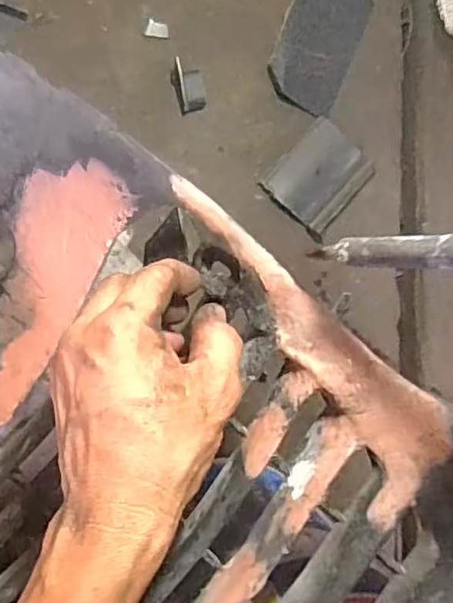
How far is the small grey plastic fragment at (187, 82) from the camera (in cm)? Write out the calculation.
Opposite edges: (176, 57), (193, 113)
Actual size ≈ 4.8 cm
Size in pixels = √((193 − 176)² + (113 − 57)²) = 59 px
Focal length ≈ 610 px
Distance = focal length × actual size ÷ size in pixels = 610 × 4.8 ÷ 59 = 49.6 cm
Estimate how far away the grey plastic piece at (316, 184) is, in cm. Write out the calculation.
Opposite edges: (351, 140), (287, 213)
Actual size ≈ 8.1 cm
Size in pixels = √((351 − 287)² + (213 − 140)²) = 97 px
Distance = focal length × actual size ÷ size in pixels = 610 × 8.1 ÷ 97 = 50.9 cm
